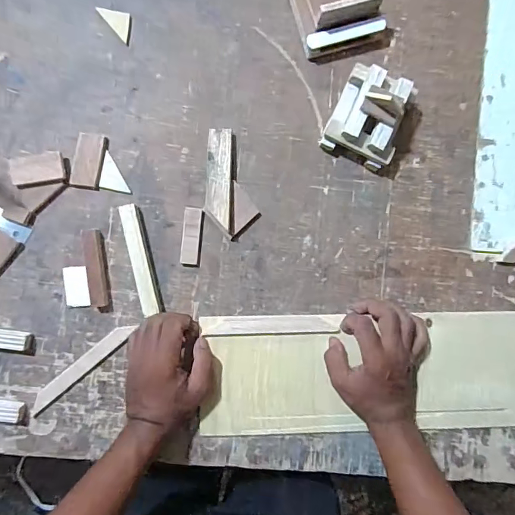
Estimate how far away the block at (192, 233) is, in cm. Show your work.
Endpoints: (194, 207), (189, 266)
Actual span ≈ 7.1 cm
Span in pixels = √((194 - 189)² + (266 - 207)²) = 59 px
Focal length ≈ 430 px
Distance from the camera = focal length × actual span / span in pixels = 430 × 7.1 / 59 = 51.7 cm
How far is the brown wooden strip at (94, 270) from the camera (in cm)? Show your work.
Endpoints: (91, 229), (102, 311)
Actual span ≈ 9.6 cm
Span in pixels = √((102 - 91)² + (311 - 229)²) = 83 px
Distance from the camera = focal length × actual span / span in pixels = 430 × 9.6 / 83 = 49.7 cm
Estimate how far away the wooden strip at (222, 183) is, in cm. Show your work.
Endpoints: (229, 128), (224, 233)
Actual span ≈ 12.3 cm
Span in pixels = √((229 - 224)² + (233 - 128)²) = 105 px
Distance from the camera = focal length × actual span / span in pixels = 430 × 12.3 / 105 = 50.4 cm
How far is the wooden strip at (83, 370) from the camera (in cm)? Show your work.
Endpoints: (31, 413), (136, 326)
Actual span ≈ 16.3 cm
Span in pixels = √((136 - 31)² + (413 - 326)²) = 136 px
Distance from the camera = focal length × actual span / span in pixels = 430 × 16.3 / 136 = 51.5 cm
